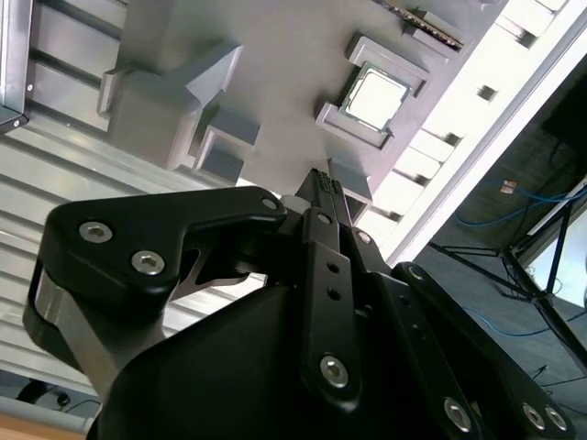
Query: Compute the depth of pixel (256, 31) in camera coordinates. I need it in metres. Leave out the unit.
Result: 0.241
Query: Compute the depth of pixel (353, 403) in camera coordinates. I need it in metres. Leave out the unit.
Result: 0.061
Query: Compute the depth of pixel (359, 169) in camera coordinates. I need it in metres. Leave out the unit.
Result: 0.292
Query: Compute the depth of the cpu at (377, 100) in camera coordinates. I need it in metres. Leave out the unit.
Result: 0.249
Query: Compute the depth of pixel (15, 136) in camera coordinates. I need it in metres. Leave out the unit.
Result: 0.293
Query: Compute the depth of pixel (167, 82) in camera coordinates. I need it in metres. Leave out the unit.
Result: 0.136
